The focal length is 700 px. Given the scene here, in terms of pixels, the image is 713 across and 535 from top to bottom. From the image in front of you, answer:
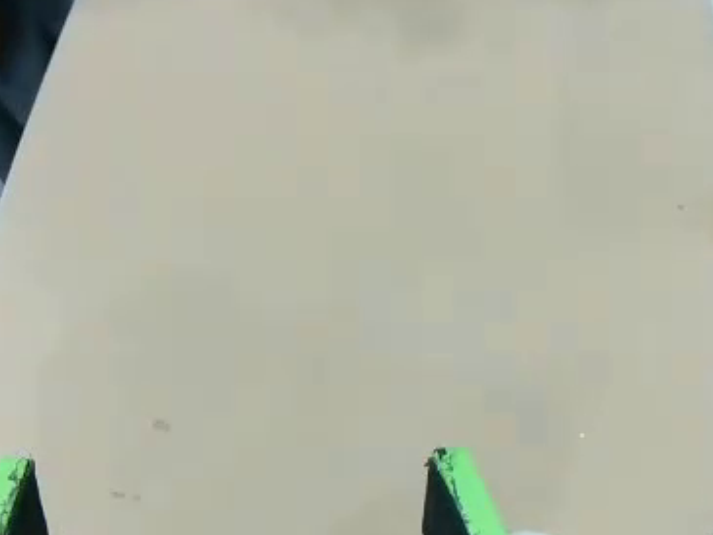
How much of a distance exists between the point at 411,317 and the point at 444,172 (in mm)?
90

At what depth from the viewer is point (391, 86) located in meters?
0.43

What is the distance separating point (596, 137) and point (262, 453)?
0.27 m

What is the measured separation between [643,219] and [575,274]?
5.7cm

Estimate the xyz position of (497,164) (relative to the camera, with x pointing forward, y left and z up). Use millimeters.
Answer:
(405, -83, 60)

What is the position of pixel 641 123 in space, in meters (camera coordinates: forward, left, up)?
(0.411, -0.178, 0.091)

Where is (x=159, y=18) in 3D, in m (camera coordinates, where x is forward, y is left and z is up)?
(0.470, 0.137, 0.180)

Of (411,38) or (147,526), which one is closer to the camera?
(147,526)

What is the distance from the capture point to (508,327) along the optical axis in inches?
14.40

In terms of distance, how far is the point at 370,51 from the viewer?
443 millimetres

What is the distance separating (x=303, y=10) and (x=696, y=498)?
38.5cm

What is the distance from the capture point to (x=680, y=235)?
381 mm

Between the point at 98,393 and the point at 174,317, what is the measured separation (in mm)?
61

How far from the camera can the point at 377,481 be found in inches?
13.34

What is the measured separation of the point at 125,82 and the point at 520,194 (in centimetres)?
26.7

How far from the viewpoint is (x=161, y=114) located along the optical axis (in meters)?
0.44

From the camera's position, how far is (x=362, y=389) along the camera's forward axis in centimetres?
35.8

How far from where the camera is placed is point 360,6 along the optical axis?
18.05 inches

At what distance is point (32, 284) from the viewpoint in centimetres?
39.5
